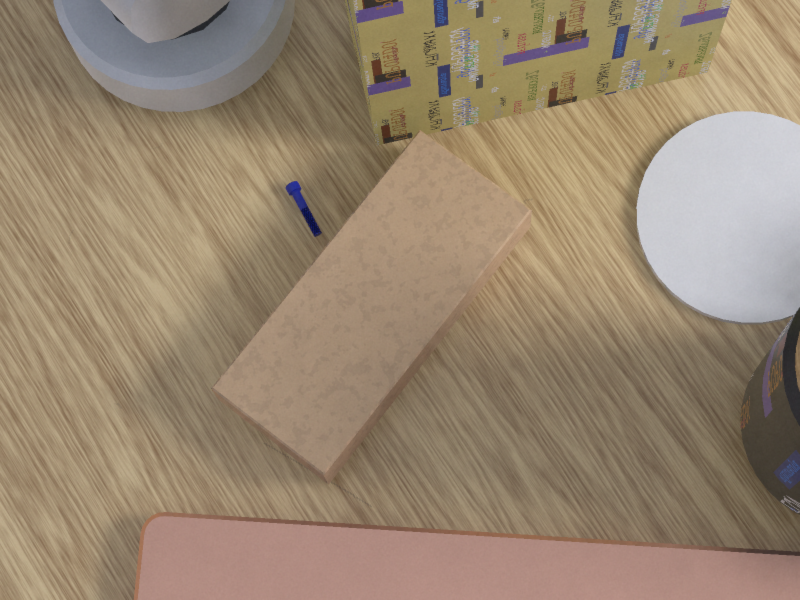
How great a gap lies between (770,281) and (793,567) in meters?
0.12

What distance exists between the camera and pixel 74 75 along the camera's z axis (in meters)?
0.81

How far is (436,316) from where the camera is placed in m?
0.75

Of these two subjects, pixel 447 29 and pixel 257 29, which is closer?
pixel 447 29

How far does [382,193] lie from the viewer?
761 millimetres

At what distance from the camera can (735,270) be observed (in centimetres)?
76.9

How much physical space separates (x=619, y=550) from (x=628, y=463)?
0.04 m

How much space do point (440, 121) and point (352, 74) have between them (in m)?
0.05

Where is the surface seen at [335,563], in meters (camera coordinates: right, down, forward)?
(-0.026, 0.108, 0.737)

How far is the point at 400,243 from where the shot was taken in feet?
2.48

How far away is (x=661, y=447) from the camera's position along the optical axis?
0.76 meters

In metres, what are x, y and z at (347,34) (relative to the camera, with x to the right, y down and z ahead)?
(-0.024, -0.119, 0.808)

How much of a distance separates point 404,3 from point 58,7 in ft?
0.65

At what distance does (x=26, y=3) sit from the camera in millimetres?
818

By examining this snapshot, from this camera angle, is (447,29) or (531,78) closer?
(447,29)

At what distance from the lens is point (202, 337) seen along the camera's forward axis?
0.78 m

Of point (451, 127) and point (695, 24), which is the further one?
point (451, 127)
